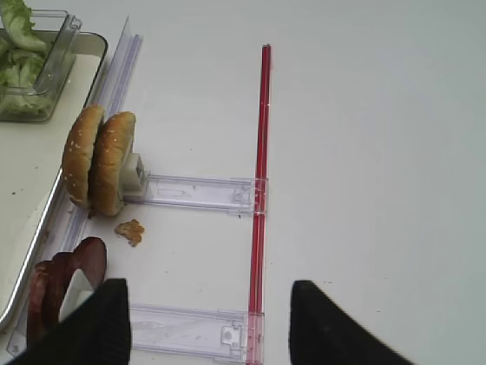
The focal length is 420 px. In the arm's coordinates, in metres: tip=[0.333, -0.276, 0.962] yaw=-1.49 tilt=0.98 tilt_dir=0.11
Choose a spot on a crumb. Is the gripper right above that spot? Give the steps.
Crumb: at (131, 231)
Going straight down, the gripper lands: below the picture
Offset right in the picture ≈ -0.077 m
Offset up in the picture ≈ 0.143 m
Picture right, in the arm's axes = (cos(yaw), sin(yaw)) = (cos(-1.49), sin(-1.49)) = (0.081, -0.997)
Picture up, in the arm's axes = (-sin(yaw), cos(yaw)) = (0.997, 0.081)
Move = offset right × picture right + offset up × picture up = -0.077 × (0.081, -0.997) + 0.143 × (0.997, 0.081) = (0.136, 0.088) m
Target = tip + move = (0.333, -0.276) + (0.136, 0.088) = (0.469, -0.188) m
Distance to move = √(0.136² + 0.088²) = 0.162 m
Lined up (within 0.02 m)? 0.162 ≥ 0.02, so no
